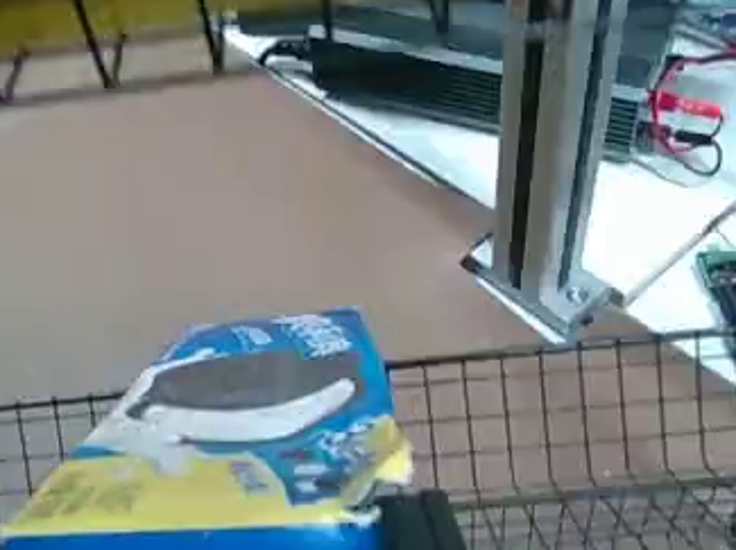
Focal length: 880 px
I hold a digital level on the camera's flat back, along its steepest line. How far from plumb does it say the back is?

49 deg

